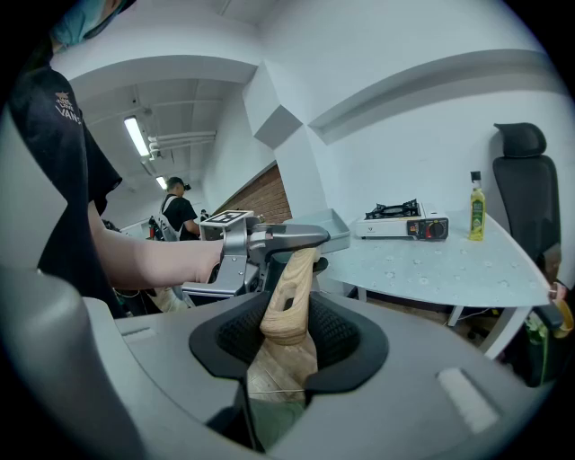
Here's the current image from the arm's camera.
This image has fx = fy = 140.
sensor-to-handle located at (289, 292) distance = 11 cm.
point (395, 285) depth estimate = 24 cm.
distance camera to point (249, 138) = 147 cm.
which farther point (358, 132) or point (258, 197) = Point (258, 197).
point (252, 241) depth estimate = 17 cm.
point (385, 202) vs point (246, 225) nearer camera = Point (246, 225).
